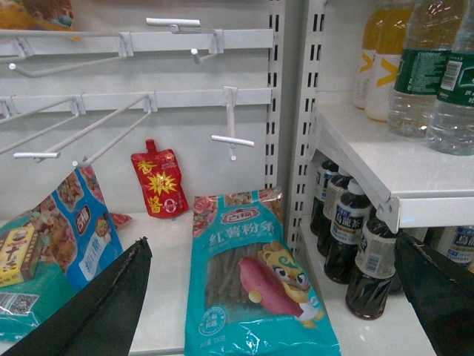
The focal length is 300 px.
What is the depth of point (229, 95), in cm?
54.2
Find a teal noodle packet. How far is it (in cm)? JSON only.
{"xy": [255, 279], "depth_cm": 44.7}
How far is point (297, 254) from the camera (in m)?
0.728
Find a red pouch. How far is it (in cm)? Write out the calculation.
Pixel: (158, 184)
Edge pixels: (147, 139), (172, 217)
Apparent size = sqrt((172 - 147)^2 + (217 - 139)^2) = 82 px
Real size ≈ 17.6 cm
Distance from the camera = focal length * real size / apparent size = 300 * 17.6 / 82 = 64.4 cm
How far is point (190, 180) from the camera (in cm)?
66.2
